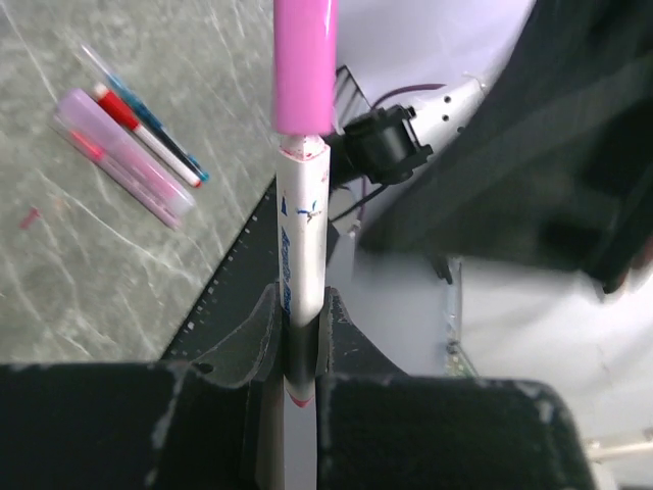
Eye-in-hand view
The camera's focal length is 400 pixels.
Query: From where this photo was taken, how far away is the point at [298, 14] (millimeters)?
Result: Around 72mm.
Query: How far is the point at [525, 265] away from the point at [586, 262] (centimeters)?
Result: Looks like 2.1cm.
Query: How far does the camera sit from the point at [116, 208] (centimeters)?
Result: The camera is 30.5cm from the point at [116, 208].
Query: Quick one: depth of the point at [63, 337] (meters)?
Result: I'd say 0.254m.
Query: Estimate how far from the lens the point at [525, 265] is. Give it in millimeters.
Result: 124mm from the camera.
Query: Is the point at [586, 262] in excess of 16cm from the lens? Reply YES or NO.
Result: NO
